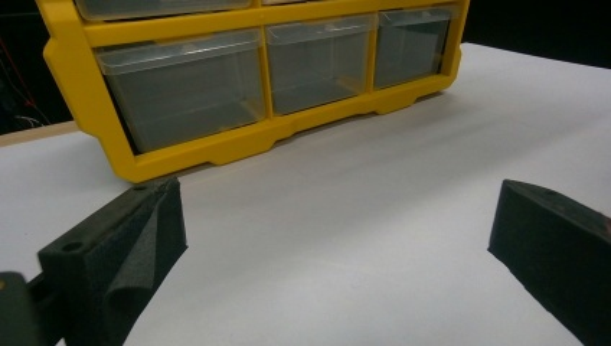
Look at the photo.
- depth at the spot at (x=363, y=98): 34 centimeters.
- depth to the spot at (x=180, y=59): 22 centimeters.
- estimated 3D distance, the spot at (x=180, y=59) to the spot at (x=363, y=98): 19 centimeters.
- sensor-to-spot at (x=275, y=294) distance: 17 centimeters.
